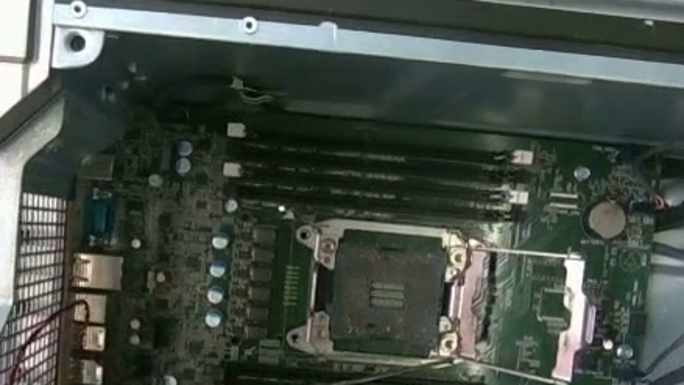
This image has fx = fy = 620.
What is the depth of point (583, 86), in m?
0.229
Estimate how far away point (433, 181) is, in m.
0.332
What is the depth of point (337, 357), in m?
0.336
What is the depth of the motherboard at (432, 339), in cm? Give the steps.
Physical size ~ 30.3 cm
Endpoints: (81, 324), (640, 349)
Size in pixels = sqrt((640 - 81)**2 + (349 - 324)**2) = 560 px
Depth = focal length * physical size / size in pixels = 620 * 30.3 / 560 = 33.5 cm
